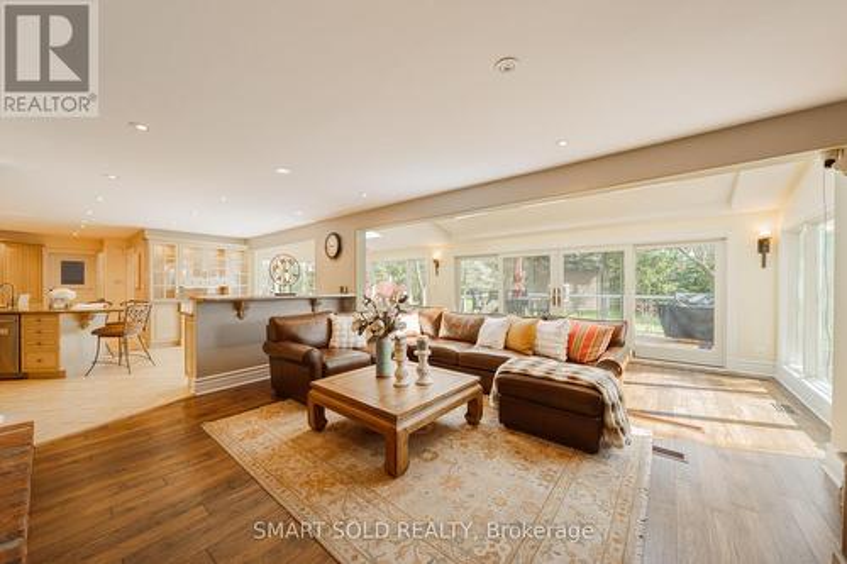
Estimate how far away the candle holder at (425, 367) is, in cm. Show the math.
Edges: (421, 350), (424, 386)
Real size ~ 29.7 cm
Apparent size = sqrt((424 - 421)**2 + (386 - 350)**2) = 36 px
Focal length ~ 320 px
Depth = focal length * real size / apparent size = 320 * 29.7 / 36 = 264.0 cm
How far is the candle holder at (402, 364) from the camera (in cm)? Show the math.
Edges: (401, 335), (401, 386)
Real size ~ 41.2 cm
Apparent size = 386 - 335 = 51 px
Depth = focal length * real size / apparent size = 320 * 41.2 / 51 = 258.5 cm
